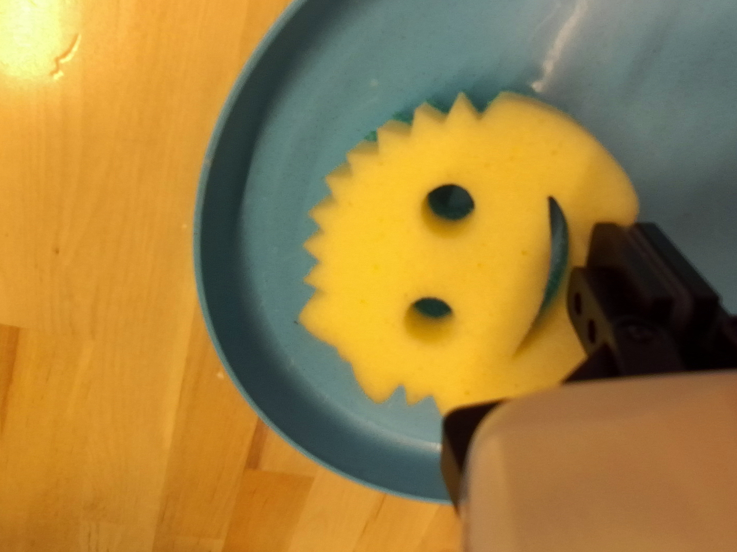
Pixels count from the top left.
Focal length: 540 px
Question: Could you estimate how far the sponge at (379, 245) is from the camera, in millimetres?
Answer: ~164 millimetres

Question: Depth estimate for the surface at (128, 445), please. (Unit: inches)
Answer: ~10.1 inches

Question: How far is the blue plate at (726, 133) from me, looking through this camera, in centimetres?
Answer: ~19.0 centimetres

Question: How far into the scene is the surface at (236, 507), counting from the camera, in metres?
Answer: ~0.284 metres

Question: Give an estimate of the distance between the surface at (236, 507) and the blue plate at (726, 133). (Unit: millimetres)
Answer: ~278 millimetres

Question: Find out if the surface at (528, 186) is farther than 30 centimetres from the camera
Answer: No

